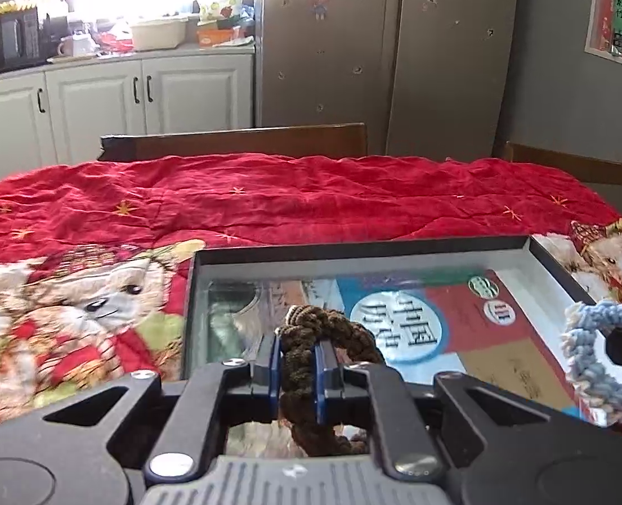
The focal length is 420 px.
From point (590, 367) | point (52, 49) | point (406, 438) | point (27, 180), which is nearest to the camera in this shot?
point (406, 438)

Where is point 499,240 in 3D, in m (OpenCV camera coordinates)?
(0.182, -0.010, 0.375)

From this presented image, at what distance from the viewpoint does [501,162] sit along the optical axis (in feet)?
2.06

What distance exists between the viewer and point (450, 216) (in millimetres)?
479

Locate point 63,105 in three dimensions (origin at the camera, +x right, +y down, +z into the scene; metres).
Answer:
(-1.051, -0.624, 1.479)

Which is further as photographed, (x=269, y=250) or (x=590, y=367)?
(x=269, y=250)

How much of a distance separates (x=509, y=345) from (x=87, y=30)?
78.92 inches

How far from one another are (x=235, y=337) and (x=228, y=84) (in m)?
1.51

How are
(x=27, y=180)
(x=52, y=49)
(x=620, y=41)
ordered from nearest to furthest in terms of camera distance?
(x=27, y=180), (x=620, y=41), (x=52, y=49)

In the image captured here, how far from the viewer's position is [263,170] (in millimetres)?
524

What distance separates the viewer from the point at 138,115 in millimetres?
1576

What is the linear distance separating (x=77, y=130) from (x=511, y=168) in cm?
167.4

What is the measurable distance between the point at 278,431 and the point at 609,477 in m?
0.21

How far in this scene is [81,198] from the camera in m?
0.45

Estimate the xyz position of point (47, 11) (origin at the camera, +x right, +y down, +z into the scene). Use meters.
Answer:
(-1.147, -1.053, 1.335)

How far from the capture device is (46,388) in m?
0.24

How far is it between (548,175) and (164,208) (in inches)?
23.37

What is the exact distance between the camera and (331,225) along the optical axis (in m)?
0.44

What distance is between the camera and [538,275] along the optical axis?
362 mm

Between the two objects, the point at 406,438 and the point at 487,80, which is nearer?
the point at 406,438

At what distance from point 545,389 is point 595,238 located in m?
0.30

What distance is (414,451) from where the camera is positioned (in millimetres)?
65
